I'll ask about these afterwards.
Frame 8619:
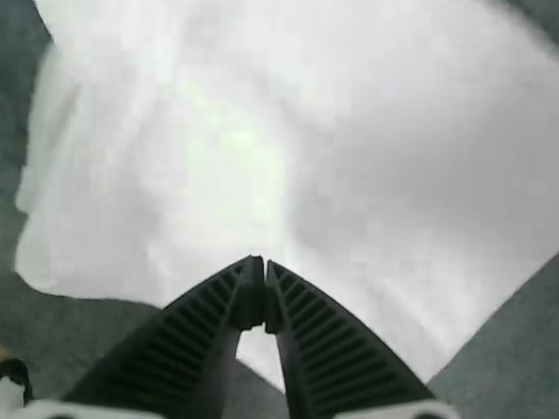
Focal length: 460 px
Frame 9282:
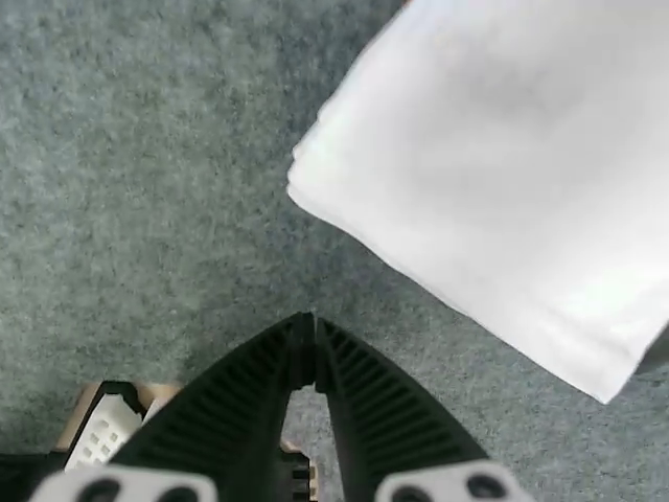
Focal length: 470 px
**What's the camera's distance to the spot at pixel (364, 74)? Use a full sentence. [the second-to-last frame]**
From where the picture was taken, the spot at pixel (364, 74) is about 14.3 centimetres away.

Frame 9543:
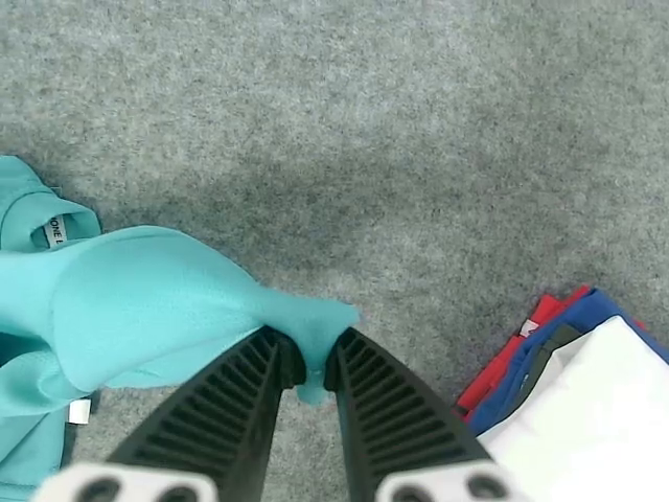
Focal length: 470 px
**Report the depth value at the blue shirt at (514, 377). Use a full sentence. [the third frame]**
Measured from the camera, the blue shirt at (514, 377) is 25.8 centimetres away.

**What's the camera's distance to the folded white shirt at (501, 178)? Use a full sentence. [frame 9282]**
The depth of the folded white shirt at (501, 178) is 15.8 centimetres.

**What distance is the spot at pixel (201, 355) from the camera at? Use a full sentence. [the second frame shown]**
The depth at the spot at pixel (201, 355) is 25.0 centimetres.

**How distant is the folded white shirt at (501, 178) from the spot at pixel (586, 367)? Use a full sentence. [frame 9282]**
In the real scene, the spot at pixel (586, 367) and the folded white shirt at (501, 178) are separated by 7.7 centimetres, point to point.

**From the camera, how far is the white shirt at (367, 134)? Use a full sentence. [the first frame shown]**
The distance between the camera and the white shirt at (367, 134) comes out to 15.2 centimetres.

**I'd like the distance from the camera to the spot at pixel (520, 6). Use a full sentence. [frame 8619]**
The camera is separated from the spot at pixel (520, 6) by 13.3 centimetres.

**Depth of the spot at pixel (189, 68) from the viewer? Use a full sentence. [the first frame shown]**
From the lens, the spot at pixel (189, 68) is about 14.5 centimetres away.

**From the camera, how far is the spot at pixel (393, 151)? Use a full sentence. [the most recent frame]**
From the lens, the spot at pixel (393, 151) is about 27.3 centimetres away.

